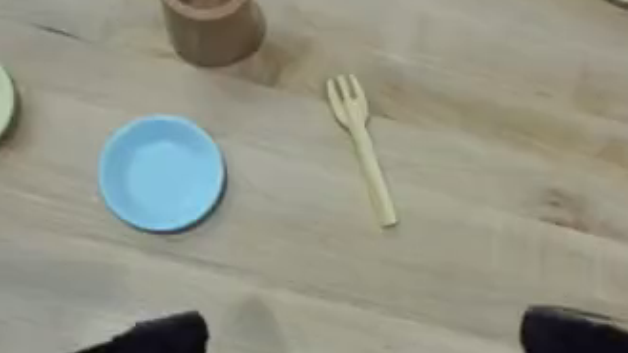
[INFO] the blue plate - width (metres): 0.08
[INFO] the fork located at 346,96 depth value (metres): 0.49
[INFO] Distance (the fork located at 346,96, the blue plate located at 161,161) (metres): 0.13
